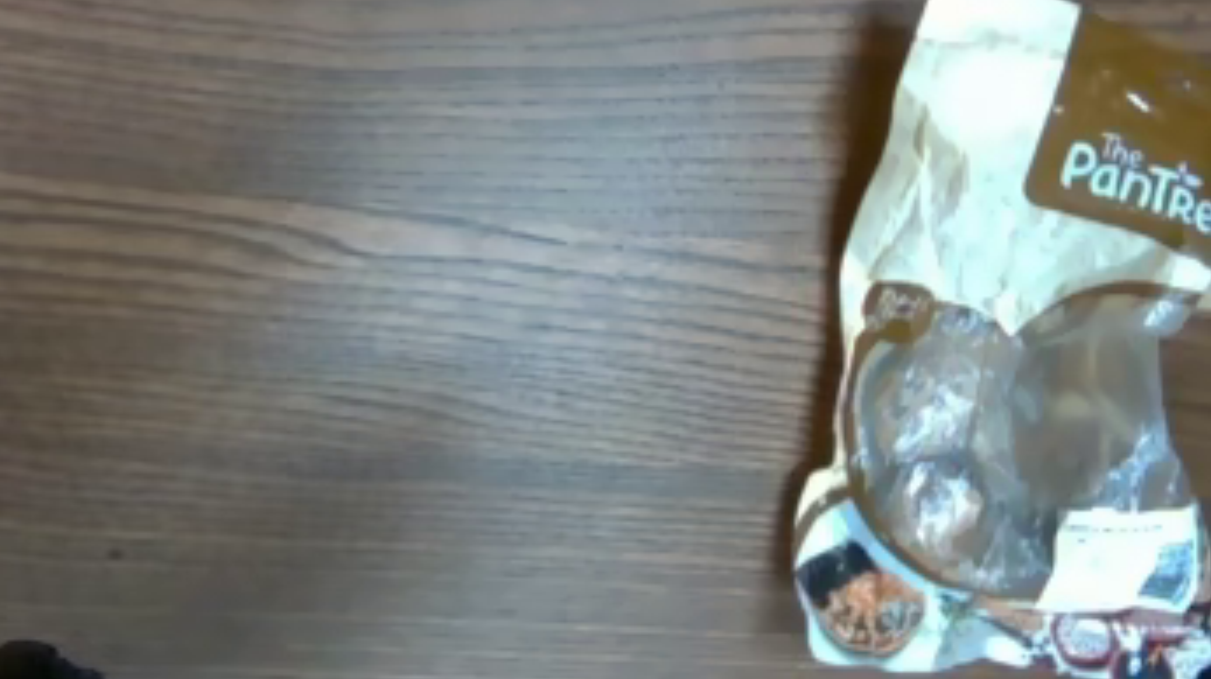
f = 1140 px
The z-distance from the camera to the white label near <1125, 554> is 13.6 inches.
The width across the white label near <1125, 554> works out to 1.2 inches.
